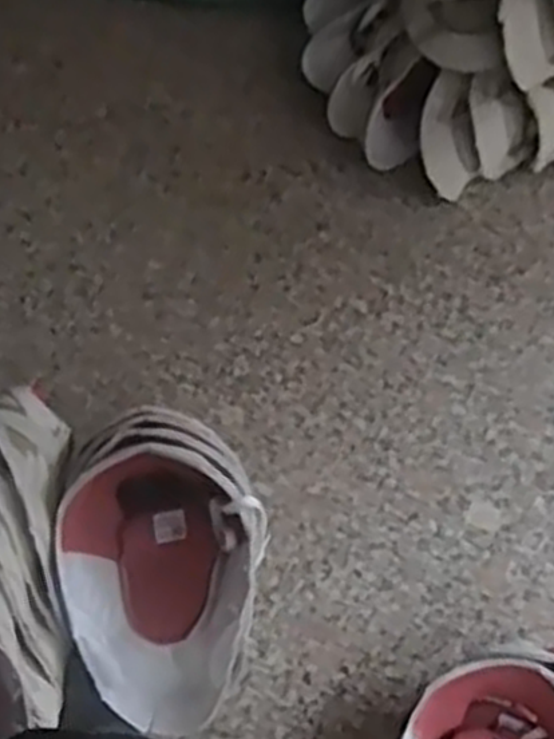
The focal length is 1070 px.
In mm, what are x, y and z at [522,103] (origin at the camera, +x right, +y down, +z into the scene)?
(256, -274, 1170)

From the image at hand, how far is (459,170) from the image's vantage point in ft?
3.966

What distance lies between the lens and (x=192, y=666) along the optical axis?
811mm

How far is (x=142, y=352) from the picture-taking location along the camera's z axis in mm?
1083

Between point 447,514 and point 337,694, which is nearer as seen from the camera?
point 337,694

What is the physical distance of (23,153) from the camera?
1.279 metres

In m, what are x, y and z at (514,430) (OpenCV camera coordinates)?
(0.226, 0.059, 1.027)

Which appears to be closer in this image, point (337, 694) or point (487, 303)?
point (337, 694)

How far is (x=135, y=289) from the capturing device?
113.7 centimetres

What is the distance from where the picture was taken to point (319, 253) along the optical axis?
3.864ft

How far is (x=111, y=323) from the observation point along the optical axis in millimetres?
1109

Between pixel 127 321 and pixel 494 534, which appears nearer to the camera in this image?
pixel 494 534

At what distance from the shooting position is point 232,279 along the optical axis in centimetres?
114.9

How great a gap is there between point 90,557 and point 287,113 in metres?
0.689

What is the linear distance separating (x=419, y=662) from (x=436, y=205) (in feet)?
1.809

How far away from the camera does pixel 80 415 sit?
101.7 cm

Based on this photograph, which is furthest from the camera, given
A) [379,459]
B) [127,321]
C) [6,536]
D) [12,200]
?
[12,200]

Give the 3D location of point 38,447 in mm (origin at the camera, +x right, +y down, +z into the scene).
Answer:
(-194, 64, 863)

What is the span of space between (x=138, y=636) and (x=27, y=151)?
0.664 meters

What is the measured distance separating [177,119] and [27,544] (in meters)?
0.669

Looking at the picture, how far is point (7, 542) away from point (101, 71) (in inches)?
29.44

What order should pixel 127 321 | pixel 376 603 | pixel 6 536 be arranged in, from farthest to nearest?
pixel 127 321, pixel 376 603, pixel 6 536

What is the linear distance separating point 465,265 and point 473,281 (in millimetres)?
23
